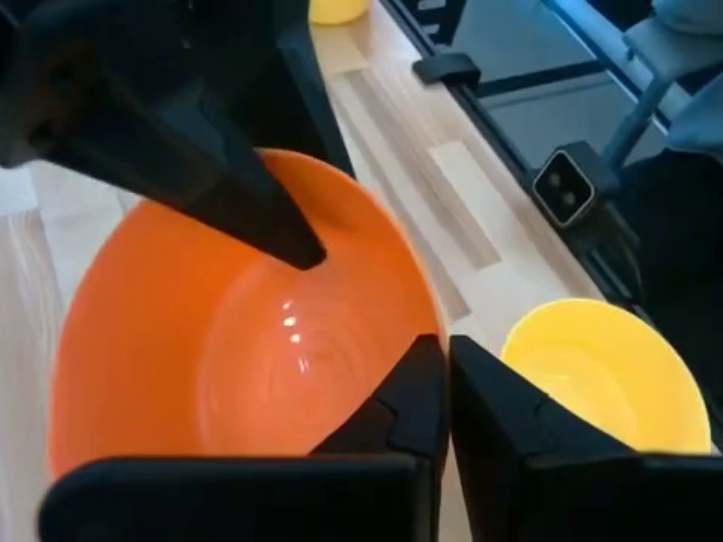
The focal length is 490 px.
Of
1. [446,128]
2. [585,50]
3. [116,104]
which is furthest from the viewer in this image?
[585,50]

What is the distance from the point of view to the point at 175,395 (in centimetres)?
14.9

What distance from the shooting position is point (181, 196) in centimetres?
12.8

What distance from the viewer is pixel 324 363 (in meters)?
0.146

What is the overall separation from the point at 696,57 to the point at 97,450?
0.808 metres

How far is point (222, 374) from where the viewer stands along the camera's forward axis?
6.09 inches

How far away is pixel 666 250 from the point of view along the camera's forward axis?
662mm

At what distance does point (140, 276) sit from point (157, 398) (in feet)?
0.117

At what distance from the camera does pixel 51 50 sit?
9.1 cm

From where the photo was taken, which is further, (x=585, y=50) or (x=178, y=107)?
(x=585, y=50)

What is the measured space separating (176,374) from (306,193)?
0.068 meters

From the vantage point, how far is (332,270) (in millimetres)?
145

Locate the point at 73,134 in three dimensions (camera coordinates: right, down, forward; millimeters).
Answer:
(-69, -33, 122)

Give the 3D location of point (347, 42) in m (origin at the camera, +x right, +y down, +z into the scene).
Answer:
(-0.012, -0.203, 0.437)

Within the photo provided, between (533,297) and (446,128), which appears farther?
(446,128)

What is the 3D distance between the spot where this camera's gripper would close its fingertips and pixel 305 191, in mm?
59

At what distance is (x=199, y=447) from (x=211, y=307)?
4.2cm

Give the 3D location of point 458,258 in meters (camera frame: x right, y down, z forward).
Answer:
(0.068, -0.009, 0.335)

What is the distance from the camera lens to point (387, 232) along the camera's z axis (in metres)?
0.119

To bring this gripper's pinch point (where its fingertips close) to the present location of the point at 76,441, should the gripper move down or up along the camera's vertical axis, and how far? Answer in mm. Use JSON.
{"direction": "down", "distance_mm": 22}

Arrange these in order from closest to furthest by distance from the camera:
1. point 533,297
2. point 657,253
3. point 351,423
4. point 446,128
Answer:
point 351,423 → point 533,297 → point 446,128 → point 657,253

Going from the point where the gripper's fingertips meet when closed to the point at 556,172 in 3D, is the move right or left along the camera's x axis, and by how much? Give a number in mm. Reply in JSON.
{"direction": "right", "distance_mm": 120}

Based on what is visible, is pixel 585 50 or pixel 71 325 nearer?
pixel 71 325

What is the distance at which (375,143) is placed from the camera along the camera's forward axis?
0.379 m

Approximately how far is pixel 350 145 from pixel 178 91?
27.2 centimetres

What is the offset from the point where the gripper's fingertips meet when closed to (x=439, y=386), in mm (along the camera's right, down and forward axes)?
(-6, -1, -29)

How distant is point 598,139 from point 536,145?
0.266m
